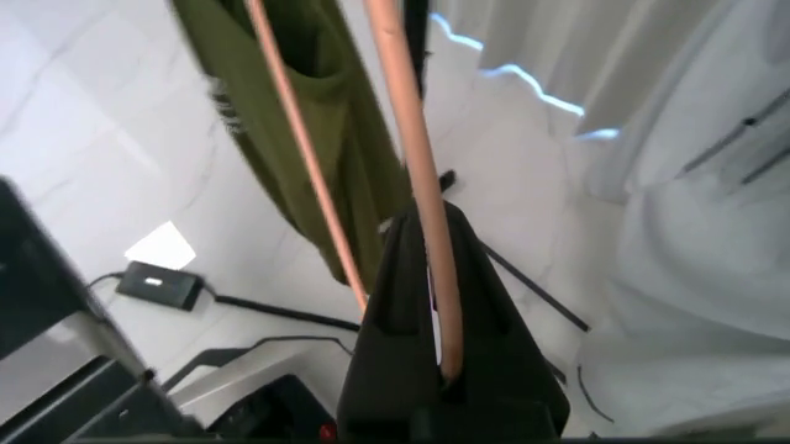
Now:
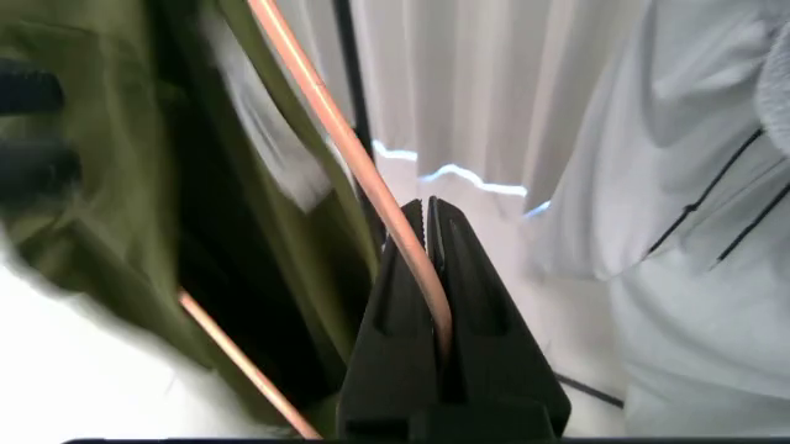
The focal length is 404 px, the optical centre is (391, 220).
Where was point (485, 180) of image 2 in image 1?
[546, 91]
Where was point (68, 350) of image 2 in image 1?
[110, 144]
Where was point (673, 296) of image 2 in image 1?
[684, 222]
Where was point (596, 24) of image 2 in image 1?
out of view
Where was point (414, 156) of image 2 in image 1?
[479, 45]
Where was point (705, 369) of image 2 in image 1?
[683, 297]
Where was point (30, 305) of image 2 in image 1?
[82, 94]
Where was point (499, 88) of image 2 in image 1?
out of view
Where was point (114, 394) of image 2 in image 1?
[143, 192]
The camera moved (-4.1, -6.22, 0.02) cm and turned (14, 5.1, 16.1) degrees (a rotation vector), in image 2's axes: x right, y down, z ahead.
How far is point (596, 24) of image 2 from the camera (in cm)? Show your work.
Match in image 1: out of view, so can't triangulate
Depth by eye ≈ 93.2 cm
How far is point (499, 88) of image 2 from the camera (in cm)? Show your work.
Match in image 1: out of view, so can't triangulate
Depth by eye ≈ 120.2 cm
